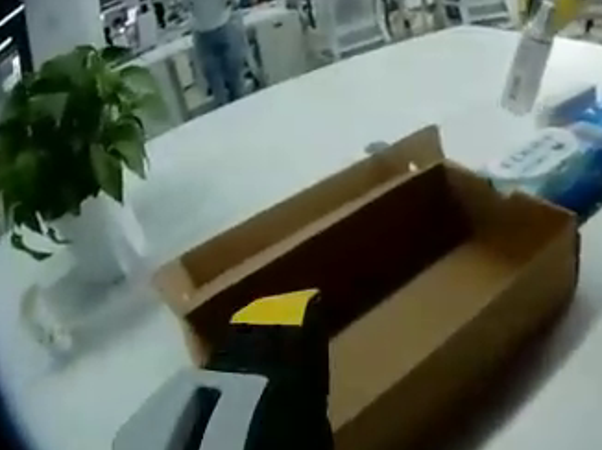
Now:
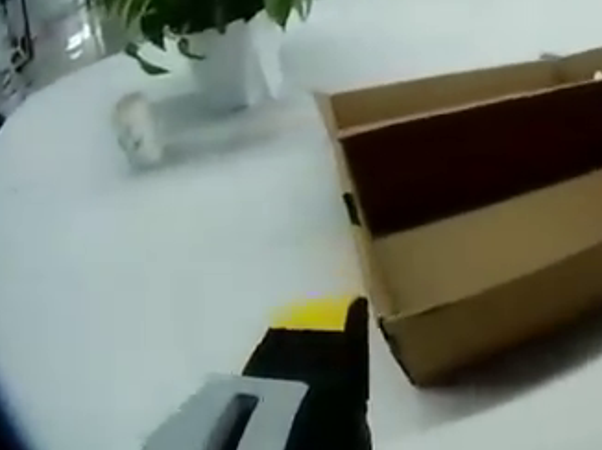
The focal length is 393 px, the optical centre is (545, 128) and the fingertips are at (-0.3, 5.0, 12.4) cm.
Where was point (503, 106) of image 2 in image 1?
[325, 233]
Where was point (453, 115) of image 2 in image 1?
[285, 256]
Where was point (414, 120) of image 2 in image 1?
[248, 275]
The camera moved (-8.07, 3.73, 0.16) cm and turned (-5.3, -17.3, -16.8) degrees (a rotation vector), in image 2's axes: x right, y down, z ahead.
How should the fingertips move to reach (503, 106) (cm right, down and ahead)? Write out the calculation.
Match in image 1: (325, 233)
Lens distortion: too large to triangulate
Depth by eye ≈ 31.1 cm
Right of the camera = (x − centre x) × depth / focal length = (503 − 545) × 31.1 / 393 = -3.3 cm
Down from the camera = (y − centre y) × depth / focal length = (106 − 128) × 31.1 / 393 = -1.7 cm
From the fingertips = (right, down, depth) − fingertips = (-3.3, -1.7, 31.1) − (-0.3, 5.0, 12.4) = (-3.0, -6.7, 18.7) cm
If I closed now, would that point be between the fingertips? no
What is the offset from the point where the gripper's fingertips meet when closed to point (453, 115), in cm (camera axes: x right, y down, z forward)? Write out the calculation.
Match in image 1: (285, 256)
Lens distortion: too large to triangulate
Depth by eye ≈ 29.2 cm
Right of the camera ≈ -7.0 cm
Down from the camera ≈ -1.0 cm
From the fingertips = (right, down, depth) − fingertips = (-7.0, -1.0, 29.2) − (-0.3, 5.0, 12.4) = (-6.7, -6.0, 16.8) cm
If I closed now, would that point be between the fingertips? no
